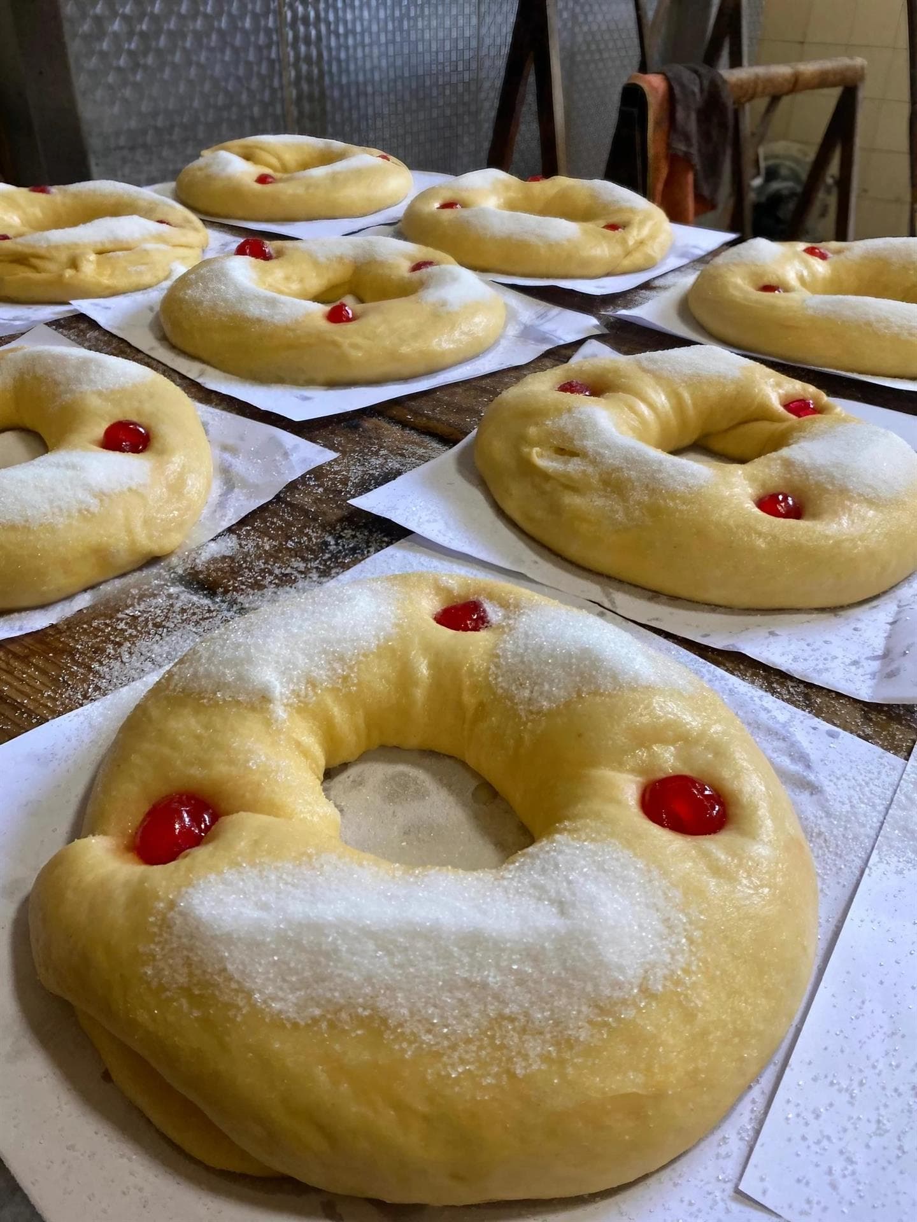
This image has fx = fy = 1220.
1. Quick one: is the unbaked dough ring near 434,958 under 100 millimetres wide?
nope
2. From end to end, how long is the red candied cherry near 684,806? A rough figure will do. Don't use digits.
twenty-six millimetres
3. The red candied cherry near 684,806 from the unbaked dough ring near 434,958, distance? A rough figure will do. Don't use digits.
ninety-four millimetres
